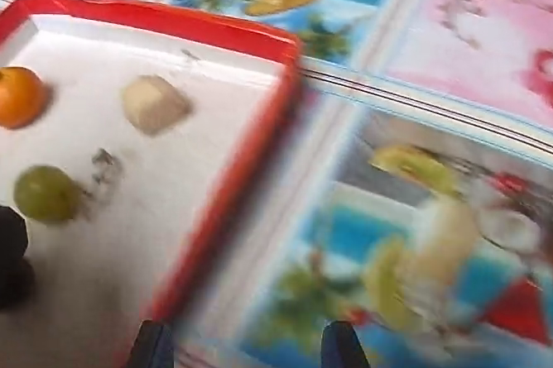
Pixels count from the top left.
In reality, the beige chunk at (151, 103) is 2.8cm wide.
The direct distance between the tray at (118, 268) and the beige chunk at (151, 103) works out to 7.3cm.
